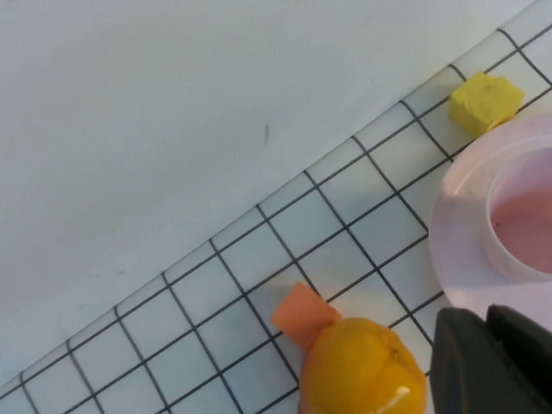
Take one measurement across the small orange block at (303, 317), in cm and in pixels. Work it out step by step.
Physical size ≈ 3.8 cm
Edge pixels: (288, 336), (321, 297)
Size in the image = sqrt((321 - 288)^2 + (336 - 297)^2) = 51 px
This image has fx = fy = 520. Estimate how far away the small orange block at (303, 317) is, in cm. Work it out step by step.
Depth = focal length * physical size / size in the image = 520 * 3.8 / 51 = 38.7 cm
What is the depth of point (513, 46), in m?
0.445
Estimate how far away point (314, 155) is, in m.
0.431
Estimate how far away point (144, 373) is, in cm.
41.7
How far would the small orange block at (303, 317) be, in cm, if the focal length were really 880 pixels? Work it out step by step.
Depth = focal length * physical size / size in the image = 880 * 3.8 / 51 = 65.6 cm
